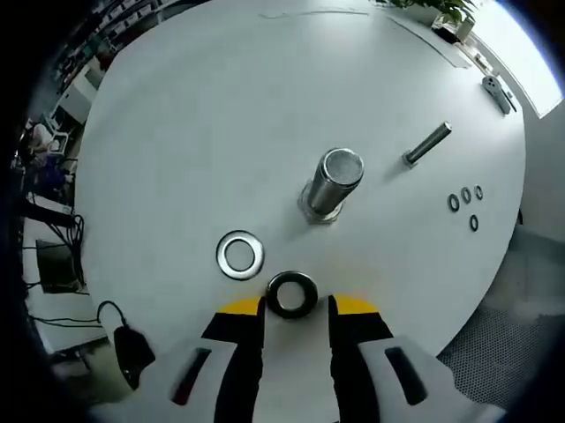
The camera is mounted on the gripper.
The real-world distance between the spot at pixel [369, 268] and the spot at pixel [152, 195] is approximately 197 millimeters.
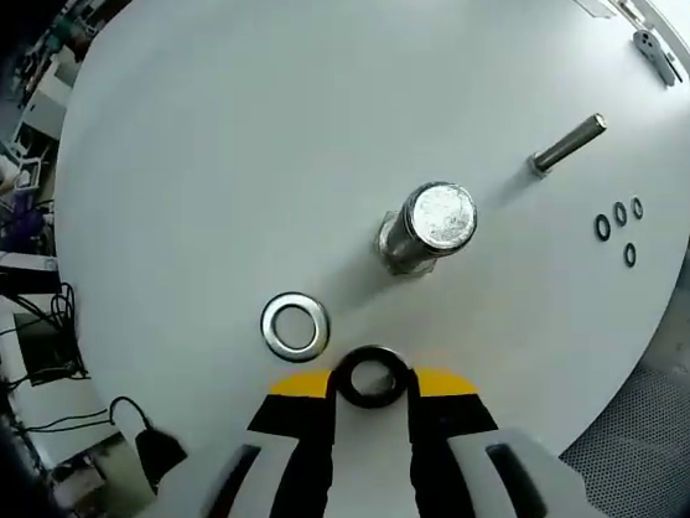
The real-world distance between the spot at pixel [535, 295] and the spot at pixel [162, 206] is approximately 235 millimeters.
